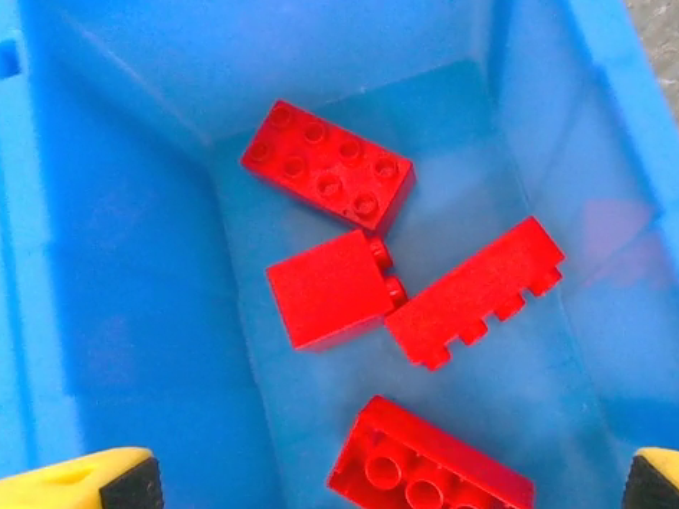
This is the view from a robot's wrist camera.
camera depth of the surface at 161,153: 21.2 cm.
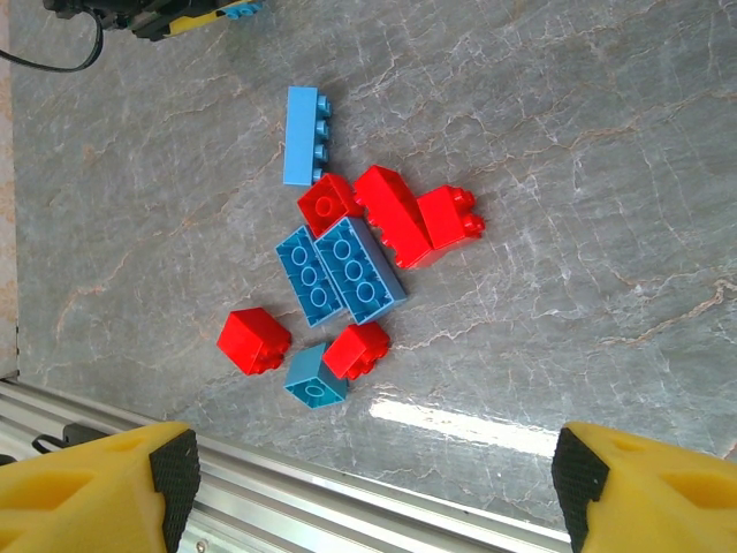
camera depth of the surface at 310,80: 32.8 cm.
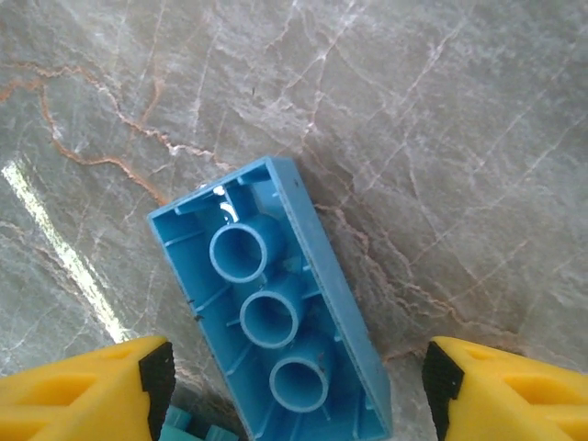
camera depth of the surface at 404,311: 9.3 cm.
